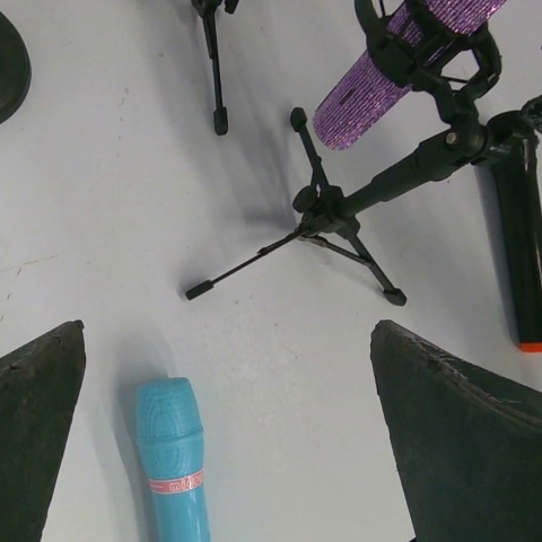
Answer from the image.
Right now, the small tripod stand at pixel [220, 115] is 294 millimeters from the gripper tips.
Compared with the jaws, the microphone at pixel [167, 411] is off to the left.
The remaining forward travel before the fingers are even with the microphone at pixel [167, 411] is 52 millimeters.
